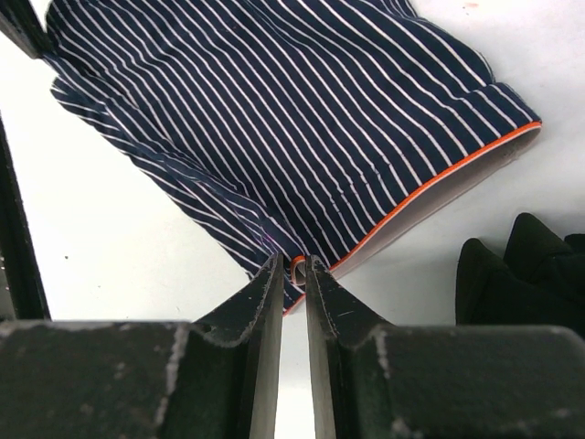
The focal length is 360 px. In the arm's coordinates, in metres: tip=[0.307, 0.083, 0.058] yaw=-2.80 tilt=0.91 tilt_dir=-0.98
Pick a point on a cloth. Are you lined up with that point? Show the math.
Cloth: pixel (293, 121)
Going straight down, the gripper lands at: (319, 252)
Gap right in the picture ≈ -0.013 m
Gap up in the picture ≈ 0.070 m
Picture right, in the arm's axes = (cos(yaw), sin(yaw)) = (cos(-2.80), sin(-2.80)) = (-0.942, -0.335)
Picture up, in the arm's axes = (-sin(yaw), cos(yaw)) = (0.335, -0.942)
Move = gap right × picture right + gap up × picture up = -0.013 × (-0.942, -0.335) + 0.070 × (0.335, -0.942) = (0.036, -0.062) m
Target = tip + move = (0.307, 0.083) + (0.036, -0.062) = (0.343, 0.021) m
Length of the move = √(0.036² + (-0.062)²) = 0.072 m
Lined up (within 0.02 m)? 0.072 ≥ 0.02, so no
